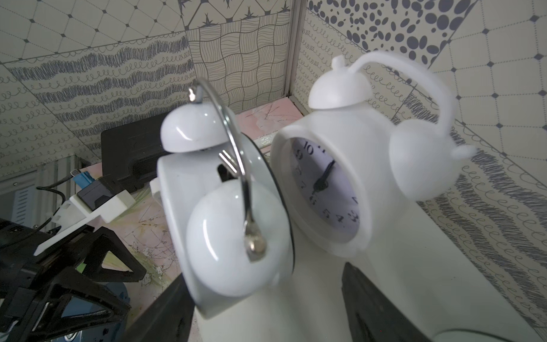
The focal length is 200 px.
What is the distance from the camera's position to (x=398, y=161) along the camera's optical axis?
93mm

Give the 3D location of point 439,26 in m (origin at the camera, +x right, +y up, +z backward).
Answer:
(0.274, 0.223, -0.333)

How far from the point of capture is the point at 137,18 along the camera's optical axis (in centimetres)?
41.4

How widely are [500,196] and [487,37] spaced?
23.9 centimetres

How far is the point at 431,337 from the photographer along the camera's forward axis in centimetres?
14.0

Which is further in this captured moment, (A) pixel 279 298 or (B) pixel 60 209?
(B) pixel 60 209

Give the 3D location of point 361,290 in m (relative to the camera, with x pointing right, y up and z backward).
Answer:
(0.034, -0.044, -0.081)

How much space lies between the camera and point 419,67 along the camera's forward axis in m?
0.084

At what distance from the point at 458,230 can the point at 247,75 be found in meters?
0.668

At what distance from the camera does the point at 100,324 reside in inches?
8.43

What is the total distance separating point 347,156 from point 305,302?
0.334 ft

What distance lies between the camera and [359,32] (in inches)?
17.97

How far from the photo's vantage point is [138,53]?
460mm

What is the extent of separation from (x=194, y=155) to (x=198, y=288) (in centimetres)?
5.4

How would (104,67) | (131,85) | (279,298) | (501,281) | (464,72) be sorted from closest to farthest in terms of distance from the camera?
1. (279,298)
2. (464,72)
3. (501,281)
4. (104,67)
5. (131,85)

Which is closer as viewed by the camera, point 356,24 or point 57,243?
point 57,243

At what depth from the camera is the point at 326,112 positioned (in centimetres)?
11.2

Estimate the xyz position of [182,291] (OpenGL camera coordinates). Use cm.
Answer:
(-3.7, -4.6, -8.2)

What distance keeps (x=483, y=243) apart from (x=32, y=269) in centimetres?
66.6

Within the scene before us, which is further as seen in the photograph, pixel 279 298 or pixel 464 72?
pixel 464 72

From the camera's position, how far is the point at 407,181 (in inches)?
3.68

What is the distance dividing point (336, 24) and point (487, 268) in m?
0.589

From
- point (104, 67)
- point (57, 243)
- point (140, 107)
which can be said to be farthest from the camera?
point (140, 107)
